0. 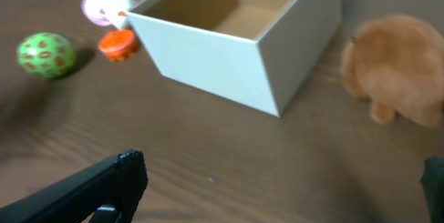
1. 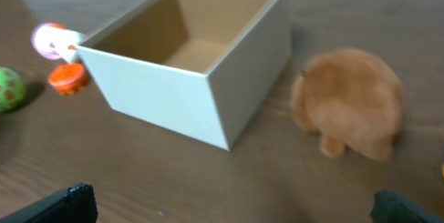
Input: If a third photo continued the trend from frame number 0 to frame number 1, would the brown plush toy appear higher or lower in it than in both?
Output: lower
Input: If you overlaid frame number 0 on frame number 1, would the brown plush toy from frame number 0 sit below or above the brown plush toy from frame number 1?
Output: above
